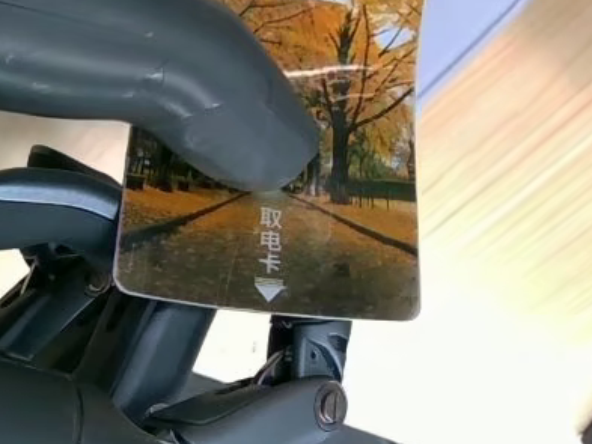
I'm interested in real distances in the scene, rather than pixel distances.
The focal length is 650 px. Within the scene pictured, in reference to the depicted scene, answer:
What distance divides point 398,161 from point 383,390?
8.31 inches

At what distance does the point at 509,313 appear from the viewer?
12.28 inches

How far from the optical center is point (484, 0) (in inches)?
6.22

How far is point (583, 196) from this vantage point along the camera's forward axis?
10.57 inches

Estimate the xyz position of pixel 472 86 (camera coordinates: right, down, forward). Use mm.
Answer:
(57, -44, 213)

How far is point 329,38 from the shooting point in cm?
13.8

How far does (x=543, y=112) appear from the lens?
23.1cm

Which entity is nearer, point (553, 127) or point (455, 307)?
point (553, 127)

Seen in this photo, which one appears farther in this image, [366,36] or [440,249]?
[440,249]

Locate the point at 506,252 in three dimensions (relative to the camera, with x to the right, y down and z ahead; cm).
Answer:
(9.0, 1.3, 27.9)

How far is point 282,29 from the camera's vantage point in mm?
136

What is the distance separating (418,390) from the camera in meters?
0.336

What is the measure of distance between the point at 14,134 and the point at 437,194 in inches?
5.73

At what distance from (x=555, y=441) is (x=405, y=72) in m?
0.388

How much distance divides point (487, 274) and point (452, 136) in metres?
0.085

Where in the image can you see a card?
(300,188)

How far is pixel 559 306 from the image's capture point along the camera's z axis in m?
0.322

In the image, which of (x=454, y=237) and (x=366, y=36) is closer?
(x=366, y=36)
